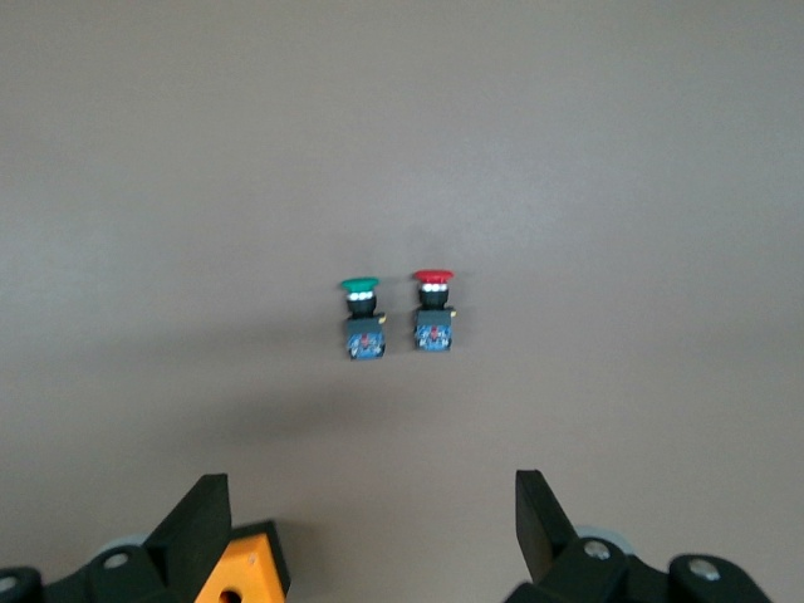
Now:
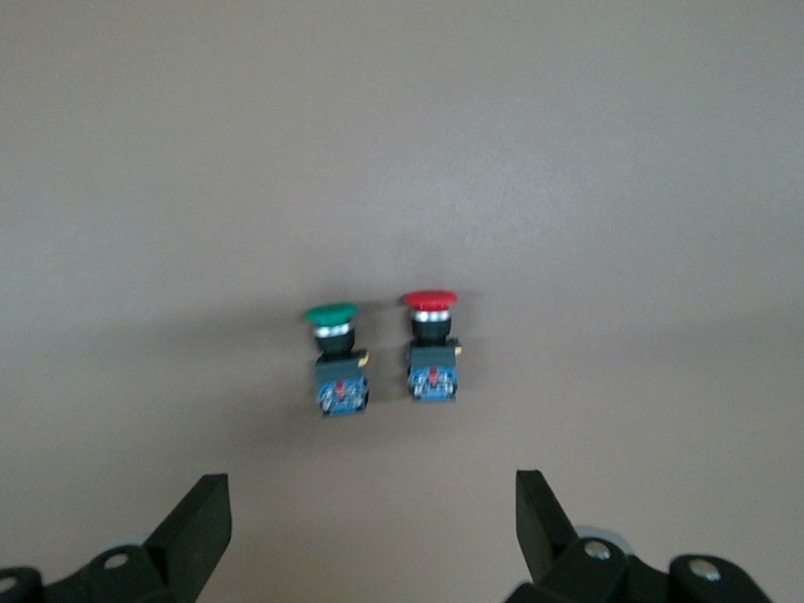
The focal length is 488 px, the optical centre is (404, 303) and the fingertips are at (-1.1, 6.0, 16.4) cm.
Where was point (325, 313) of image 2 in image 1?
[356, 283]
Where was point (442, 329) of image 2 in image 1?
[442, 297]
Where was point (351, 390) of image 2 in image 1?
[372, 340]
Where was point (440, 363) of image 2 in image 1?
[439, 323]
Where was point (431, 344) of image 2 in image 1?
[433, 308]
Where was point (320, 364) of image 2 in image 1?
[350, 321]
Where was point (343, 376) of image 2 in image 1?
[367, 330]
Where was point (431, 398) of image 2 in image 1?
[432, 349]
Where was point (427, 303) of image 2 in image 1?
[431, 278]
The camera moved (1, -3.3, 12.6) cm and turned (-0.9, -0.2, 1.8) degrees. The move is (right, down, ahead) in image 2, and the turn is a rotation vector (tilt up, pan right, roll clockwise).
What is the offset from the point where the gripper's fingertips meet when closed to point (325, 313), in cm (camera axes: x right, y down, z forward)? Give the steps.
Same point in image 1: (356, 283)
Lens distortion: small
Without the rotation = (356, 283) rotated by (0.9, 0.2, -1.8) degrees = (357, 277)
Disparity in y = 277 − 313 = -36 px
Pixels from centre = 277 − 303 = -26 px
Depth = (focal length × move down − pixels from centre × move ahead) / disparity = (488 × (-3.3) − (-26) × 12.6) / (-36) = (-1610.4 − (-327.6)) / (-36) = -1282.8 / (-36) = 35.6 cm
Right of the camera = (x − centre x) × depth / focal length = (325 − 404) × 35.6 / 488 = -5.8 cm
Down from the camera = (y − centre y) × depth / focal length = (313 − 303) × 35.6 / 488 = 0.7 cm
Offset = (right, down, depth) − fingertips = (-5.8, 0.7, 35.6) − (-1.1, 6.0, 16.4) = (-4.7, -5.3, 19.2) cm
Between the fingers? no
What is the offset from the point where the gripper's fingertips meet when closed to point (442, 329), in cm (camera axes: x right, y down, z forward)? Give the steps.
Same point in image 1: (442, 297)
Lens distortion: small
Without the rotation = (442, 297) rotated by (0.9, 0.2, -1.8) degrees = (443, 288)
Disparity in y = 288 − 329 = -41 px
Pixels from centre = 288 − 303 = -15 px
Depth = (focal length × move down − pixels from centre × move ahead) / disparity = (488 × (-3.3) − (-15) × 12.6) / (-41) = (-1610.4 − (-189)) / (-41) = -1421.4 / (-41) = 34.7 cm
Right of the camera = (x − centre x) × depth / focal length = (442 − 404) × 34.7 / 488 = 2.7 cm
Down from the camera = (y − centre y) × depth / focal length = (329 − 303) × 34.7 / 488 = 1.8 cm
Offset = (right, down, depth) − fingertips = (2.7, 1.8, 34.7) − (-1.1, 6.0, 16.4) = (3.8, -4.2, 18.3) cm
Between the fingers? no
